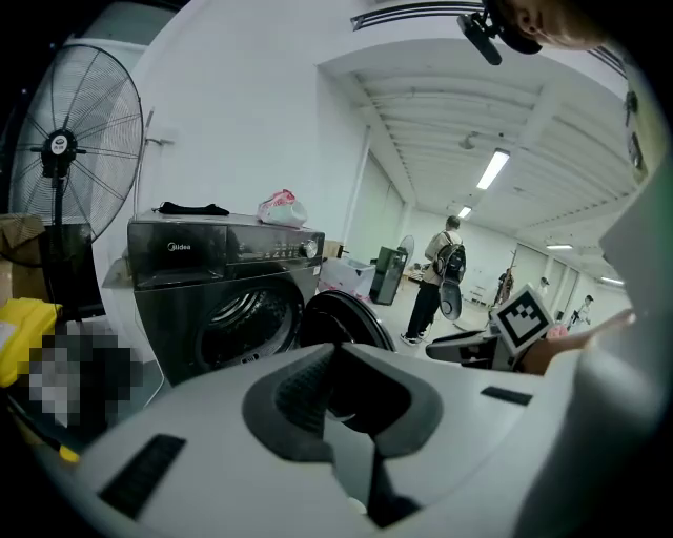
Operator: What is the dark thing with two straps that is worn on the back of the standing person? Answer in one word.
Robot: Backpack
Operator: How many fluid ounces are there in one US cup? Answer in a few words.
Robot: 8 fluid ounces
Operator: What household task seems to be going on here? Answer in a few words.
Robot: Doing laundry
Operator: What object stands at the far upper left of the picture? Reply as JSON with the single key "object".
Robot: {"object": "fan"}
Operator: At what distance from the camera does the surface at [385, 301] appear (m)? Just the number.
Robot: 2.78
